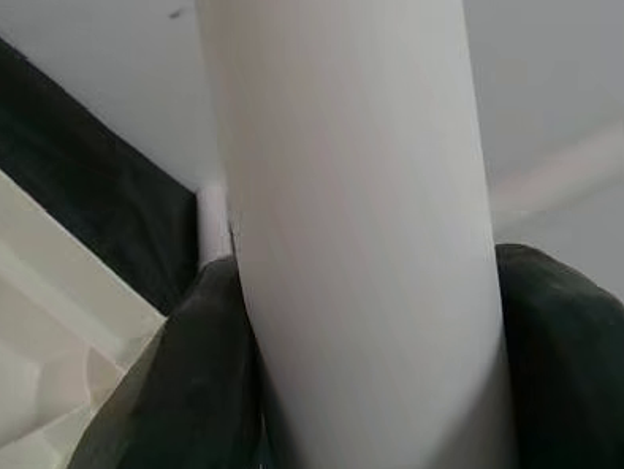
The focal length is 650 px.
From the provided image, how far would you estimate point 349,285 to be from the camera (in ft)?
0.223

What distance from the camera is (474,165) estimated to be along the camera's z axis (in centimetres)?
7.1

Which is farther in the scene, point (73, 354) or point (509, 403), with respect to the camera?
point (73, 354)

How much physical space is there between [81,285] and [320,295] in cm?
29.0

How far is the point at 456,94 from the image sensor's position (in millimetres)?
70

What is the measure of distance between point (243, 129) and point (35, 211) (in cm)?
28.5

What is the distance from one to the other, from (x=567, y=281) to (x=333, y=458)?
0.033m

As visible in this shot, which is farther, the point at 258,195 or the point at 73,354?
the point at 73,354

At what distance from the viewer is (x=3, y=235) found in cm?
31.1

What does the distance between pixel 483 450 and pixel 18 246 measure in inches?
11.57

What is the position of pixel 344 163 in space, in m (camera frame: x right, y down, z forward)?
(0.003, -0.007, 0.068)

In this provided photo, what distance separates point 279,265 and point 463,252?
20 mm

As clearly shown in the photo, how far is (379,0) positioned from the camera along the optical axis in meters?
0.066

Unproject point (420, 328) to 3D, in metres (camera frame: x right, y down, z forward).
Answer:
(0.012, 0.010, 0.068)

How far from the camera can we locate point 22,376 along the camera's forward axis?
29.5cm

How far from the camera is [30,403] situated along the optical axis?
0.291 m

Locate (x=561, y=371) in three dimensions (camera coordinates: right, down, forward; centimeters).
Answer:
(2.5, 1.4, 6.3)

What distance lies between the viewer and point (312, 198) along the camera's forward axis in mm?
69

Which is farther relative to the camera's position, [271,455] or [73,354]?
[73,354]

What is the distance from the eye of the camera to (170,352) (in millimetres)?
69
